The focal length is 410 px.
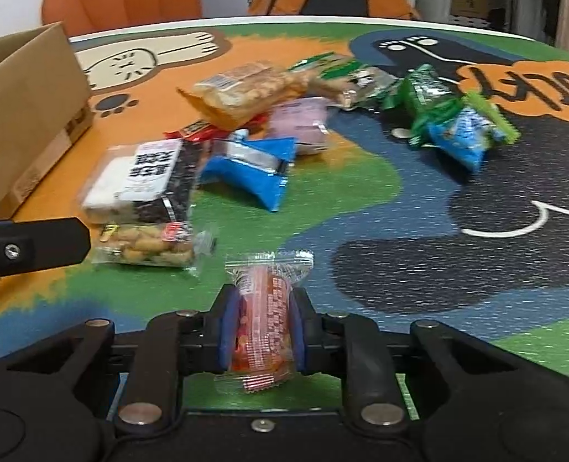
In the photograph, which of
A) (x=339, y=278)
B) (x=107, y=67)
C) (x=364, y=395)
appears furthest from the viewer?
(x=107, y=67)

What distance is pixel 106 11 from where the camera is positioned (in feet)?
3.196

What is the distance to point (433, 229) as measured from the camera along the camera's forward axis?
205 millimetres

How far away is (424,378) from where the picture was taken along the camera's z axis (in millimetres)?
80

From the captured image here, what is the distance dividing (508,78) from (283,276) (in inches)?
11.85

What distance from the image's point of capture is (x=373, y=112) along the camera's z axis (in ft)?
0.944

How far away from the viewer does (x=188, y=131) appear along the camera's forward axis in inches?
10.51

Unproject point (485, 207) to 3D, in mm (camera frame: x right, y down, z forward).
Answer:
(111, -11, 210)

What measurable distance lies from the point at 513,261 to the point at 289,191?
0.131 metres

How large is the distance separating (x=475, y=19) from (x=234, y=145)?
9.016 ft

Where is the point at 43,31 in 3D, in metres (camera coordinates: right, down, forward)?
(-0.200, -0.163, 0.272)

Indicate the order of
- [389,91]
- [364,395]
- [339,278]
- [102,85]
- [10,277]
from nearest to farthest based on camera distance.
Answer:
[364,395], [339,278], [10,277], [389,91], [102,85]

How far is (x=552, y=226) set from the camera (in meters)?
0.193

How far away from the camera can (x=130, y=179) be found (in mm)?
226

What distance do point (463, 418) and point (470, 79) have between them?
32.8cm

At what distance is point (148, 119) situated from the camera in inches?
12.74

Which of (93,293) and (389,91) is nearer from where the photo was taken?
(93,293)

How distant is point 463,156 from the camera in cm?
22.3

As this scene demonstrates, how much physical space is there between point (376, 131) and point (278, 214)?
98 mm

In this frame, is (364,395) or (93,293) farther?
(93,293)

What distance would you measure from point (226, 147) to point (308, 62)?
13.0cm

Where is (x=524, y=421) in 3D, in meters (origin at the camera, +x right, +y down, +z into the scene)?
(0.038, 0.031, 0.052)
